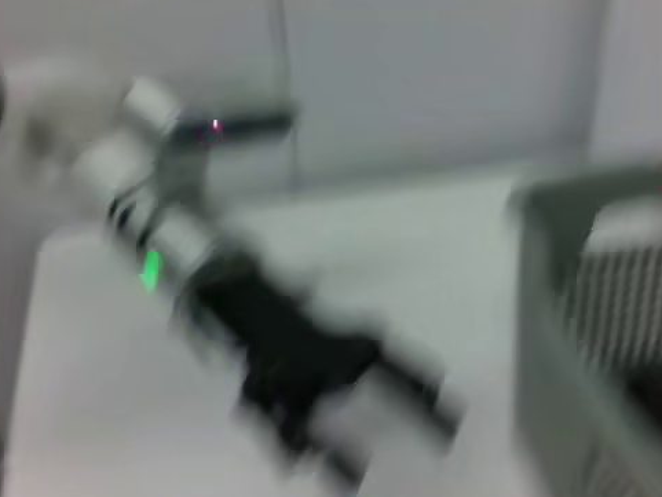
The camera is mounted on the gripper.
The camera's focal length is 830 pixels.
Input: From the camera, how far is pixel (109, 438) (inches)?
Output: 22.5 in
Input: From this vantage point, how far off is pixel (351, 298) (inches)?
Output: 26.8 in
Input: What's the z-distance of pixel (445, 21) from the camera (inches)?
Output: 32.5 in
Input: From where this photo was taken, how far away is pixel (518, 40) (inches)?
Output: 33.6 in
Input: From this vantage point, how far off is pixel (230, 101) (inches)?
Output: 32.4 in
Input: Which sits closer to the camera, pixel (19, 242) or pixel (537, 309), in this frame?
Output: pixel (537, 309)
